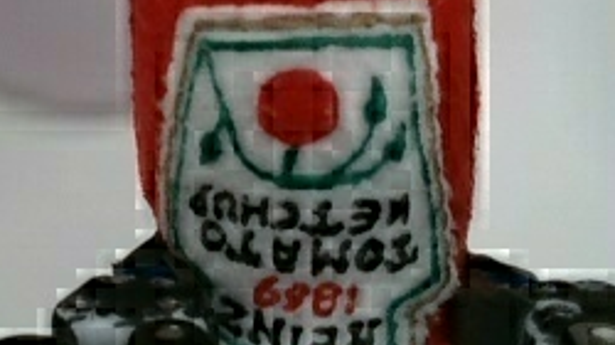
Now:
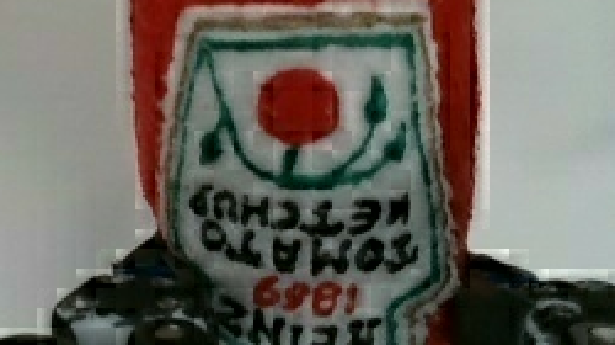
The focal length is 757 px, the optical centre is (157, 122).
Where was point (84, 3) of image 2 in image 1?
out of view
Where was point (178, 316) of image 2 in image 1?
on the gripper
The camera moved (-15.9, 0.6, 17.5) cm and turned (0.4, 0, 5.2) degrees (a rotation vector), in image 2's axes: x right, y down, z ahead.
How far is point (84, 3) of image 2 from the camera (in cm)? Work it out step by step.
In image 1: out of view, so can't triangulate
Depth by eye ≈ 26.7 cm
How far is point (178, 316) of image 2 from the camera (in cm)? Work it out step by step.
In image 1: it moves with the camera, so can't triangulate
Depth by eye ≈ 11.7 cm
